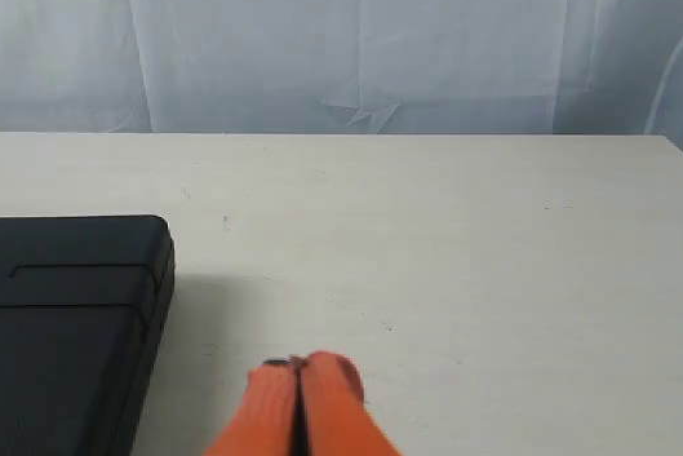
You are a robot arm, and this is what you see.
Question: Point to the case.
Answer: [16, 339]

